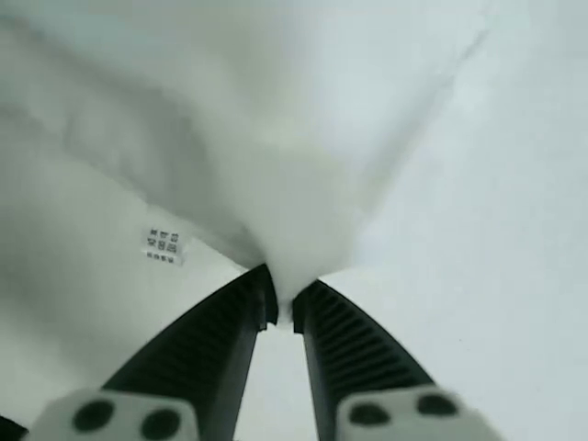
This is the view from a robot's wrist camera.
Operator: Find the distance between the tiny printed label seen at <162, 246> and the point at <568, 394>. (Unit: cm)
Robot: Approximately 22.0 cm.
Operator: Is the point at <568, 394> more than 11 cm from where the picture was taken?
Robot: Yes
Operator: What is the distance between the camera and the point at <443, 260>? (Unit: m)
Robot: 0.187 m.
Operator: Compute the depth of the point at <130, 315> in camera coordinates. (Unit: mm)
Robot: I'd estimate 204 mm.
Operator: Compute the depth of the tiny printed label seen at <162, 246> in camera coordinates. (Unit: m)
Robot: Close to 0.189 m.
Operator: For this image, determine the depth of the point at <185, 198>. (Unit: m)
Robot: Somewhere near 0.170 m.
